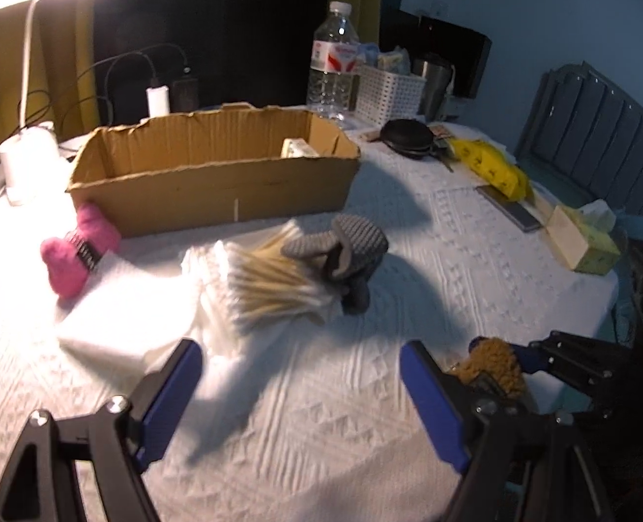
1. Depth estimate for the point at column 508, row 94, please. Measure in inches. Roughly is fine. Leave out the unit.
60
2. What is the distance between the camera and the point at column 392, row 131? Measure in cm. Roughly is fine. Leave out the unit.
43
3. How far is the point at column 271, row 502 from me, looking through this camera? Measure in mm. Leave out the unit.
117
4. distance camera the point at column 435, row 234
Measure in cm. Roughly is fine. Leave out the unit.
31
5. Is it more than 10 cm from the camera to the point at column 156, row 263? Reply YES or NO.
YES
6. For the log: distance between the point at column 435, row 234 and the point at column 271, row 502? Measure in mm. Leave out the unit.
283
